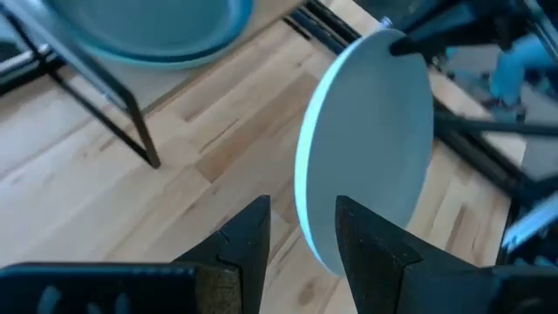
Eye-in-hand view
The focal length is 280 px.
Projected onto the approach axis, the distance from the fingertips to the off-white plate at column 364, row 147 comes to 14 cm.
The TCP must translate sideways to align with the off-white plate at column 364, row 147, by 6 cm to the right.
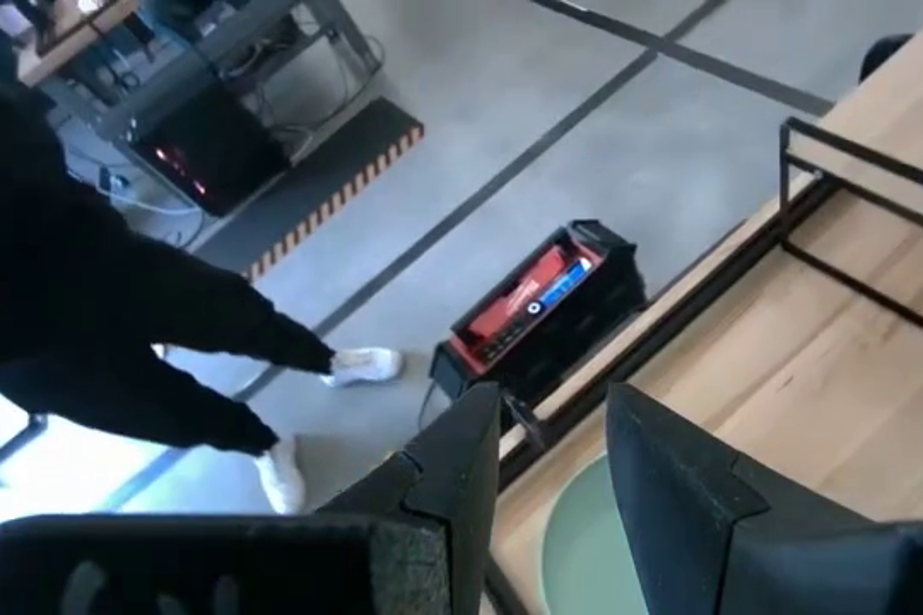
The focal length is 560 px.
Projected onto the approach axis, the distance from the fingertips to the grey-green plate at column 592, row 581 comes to 28 cm.
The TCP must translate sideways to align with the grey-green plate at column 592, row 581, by 6 cm to the right.
